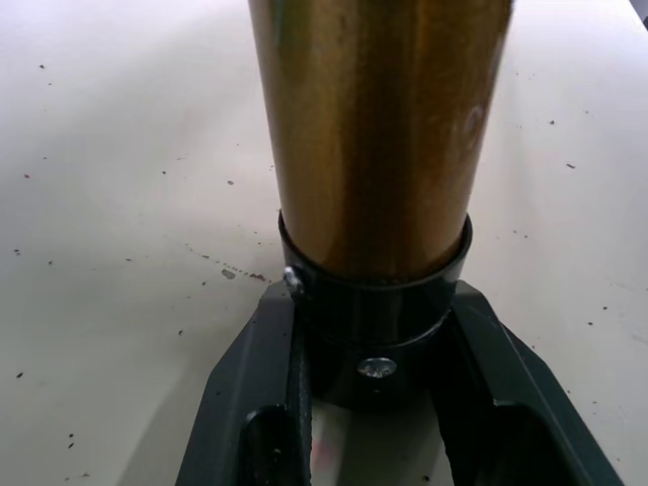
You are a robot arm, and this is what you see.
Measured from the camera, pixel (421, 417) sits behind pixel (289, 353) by 0.020 m.
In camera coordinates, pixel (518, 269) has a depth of 0.111 m.
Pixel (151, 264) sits 0.111 m from the camera.
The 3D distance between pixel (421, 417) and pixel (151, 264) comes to 0.080 m.
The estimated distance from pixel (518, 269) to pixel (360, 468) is 0.068 m.
